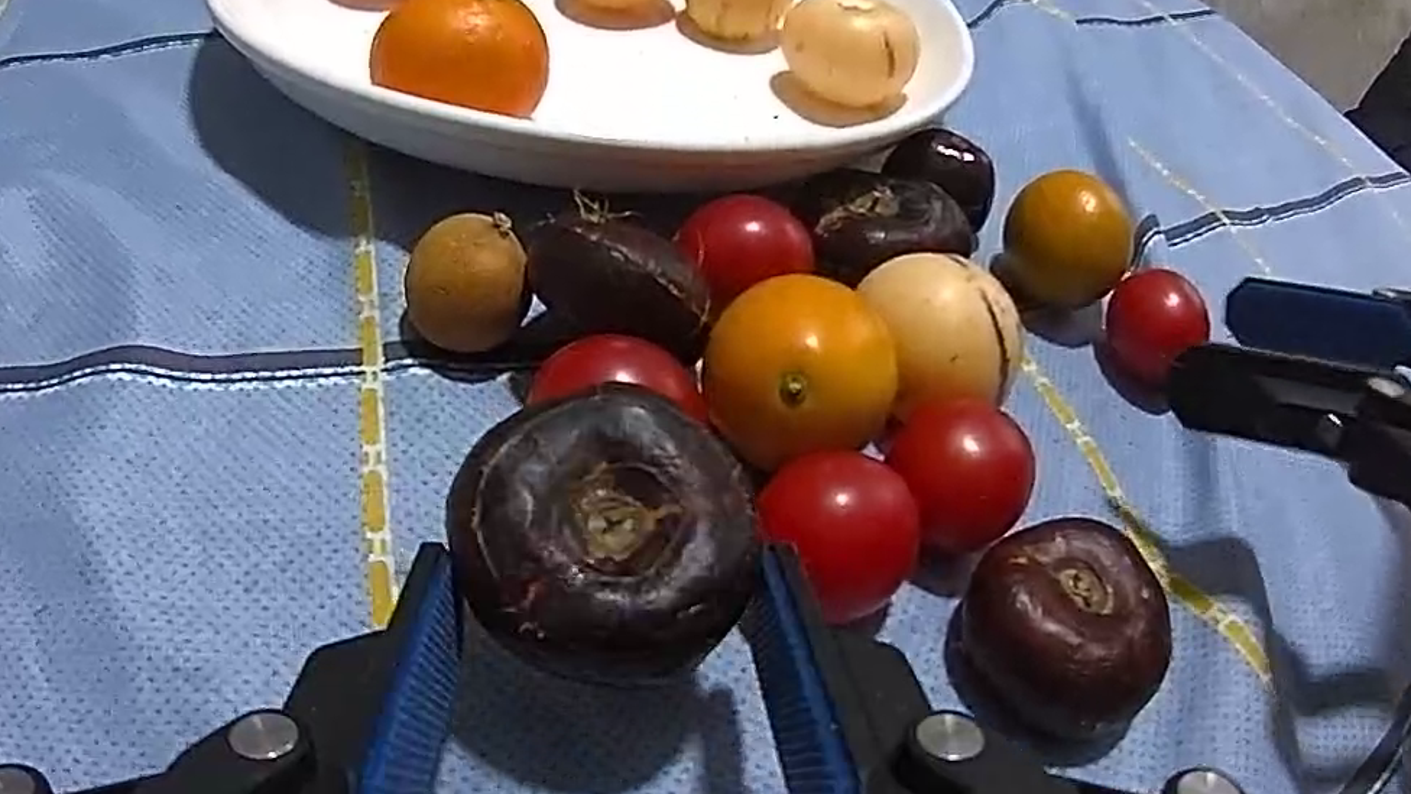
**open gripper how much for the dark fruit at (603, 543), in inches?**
Roughly 1.6 in.

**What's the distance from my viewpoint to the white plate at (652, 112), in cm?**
Roughly 25.5 cm.

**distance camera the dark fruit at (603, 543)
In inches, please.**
Roughly 4.4 in.

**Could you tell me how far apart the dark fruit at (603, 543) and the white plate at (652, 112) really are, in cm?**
Roughly 17.2 cm.

